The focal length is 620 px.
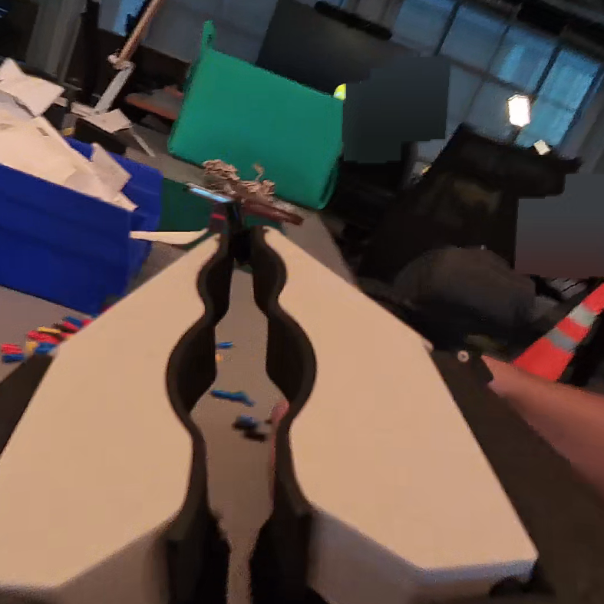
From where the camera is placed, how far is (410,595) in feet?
0.22

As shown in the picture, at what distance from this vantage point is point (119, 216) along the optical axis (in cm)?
47.3

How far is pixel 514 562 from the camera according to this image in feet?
0.23

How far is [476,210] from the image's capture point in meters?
1.38

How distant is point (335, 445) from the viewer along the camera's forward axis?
8.1cm

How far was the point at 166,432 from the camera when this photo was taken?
8.0 centimetres

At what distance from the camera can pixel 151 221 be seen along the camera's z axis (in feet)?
2.22

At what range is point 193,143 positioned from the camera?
1447mm

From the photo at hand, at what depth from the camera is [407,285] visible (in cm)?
26.2
